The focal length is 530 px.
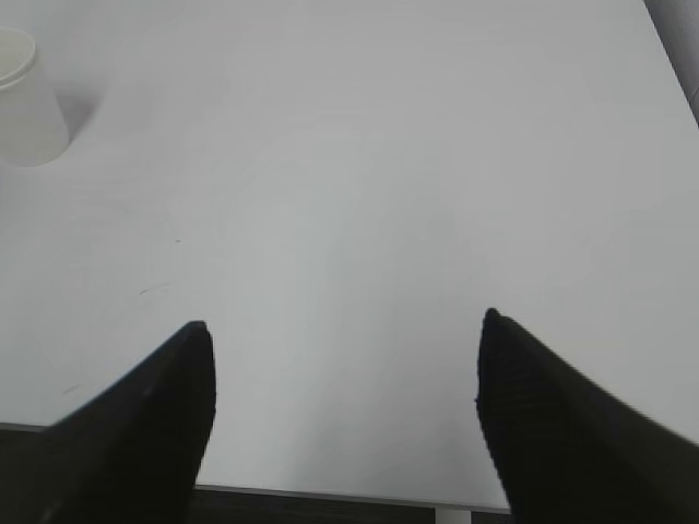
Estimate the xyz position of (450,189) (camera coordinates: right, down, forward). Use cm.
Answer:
(8.4, -4.5, 45.4)

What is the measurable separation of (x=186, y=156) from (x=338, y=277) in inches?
7.14

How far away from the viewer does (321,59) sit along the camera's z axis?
0.55 m

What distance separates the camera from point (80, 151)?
0.47 meters

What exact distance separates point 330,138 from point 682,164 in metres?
0.31

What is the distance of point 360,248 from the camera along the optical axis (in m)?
0.42

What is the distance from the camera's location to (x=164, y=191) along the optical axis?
44.8 cm

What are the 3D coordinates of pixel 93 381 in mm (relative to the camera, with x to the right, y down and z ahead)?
(-170, 92, 355)

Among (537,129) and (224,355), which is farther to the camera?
(537,129)

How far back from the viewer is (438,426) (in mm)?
343

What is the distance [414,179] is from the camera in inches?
18.11

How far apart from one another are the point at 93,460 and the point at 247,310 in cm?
32.2

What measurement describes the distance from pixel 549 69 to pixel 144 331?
0.45m

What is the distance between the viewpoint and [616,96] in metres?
0.52

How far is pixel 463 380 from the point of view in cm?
36.1

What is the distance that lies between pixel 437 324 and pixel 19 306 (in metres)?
0.30

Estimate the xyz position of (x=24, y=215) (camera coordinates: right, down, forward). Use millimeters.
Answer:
(-261, -21, 431)

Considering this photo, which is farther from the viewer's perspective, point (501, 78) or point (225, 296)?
point (501, 78)

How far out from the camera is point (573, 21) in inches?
23.32

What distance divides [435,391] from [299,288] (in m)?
0.12
